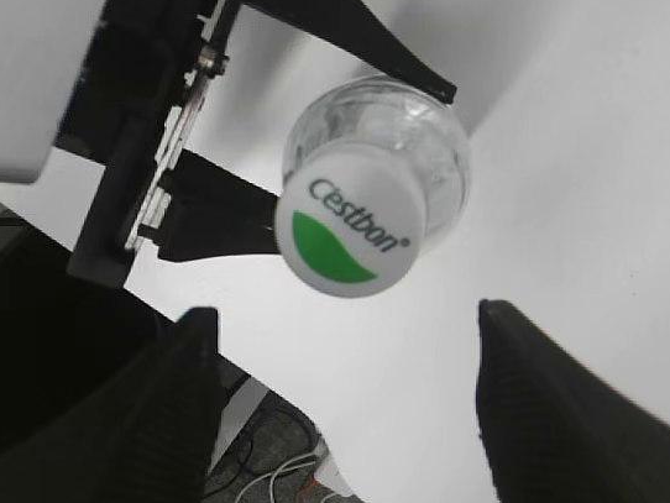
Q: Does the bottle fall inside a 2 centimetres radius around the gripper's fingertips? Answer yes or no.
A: no
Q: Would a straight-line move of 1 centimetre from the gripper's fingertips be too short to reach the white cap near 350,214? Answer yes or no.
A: yes
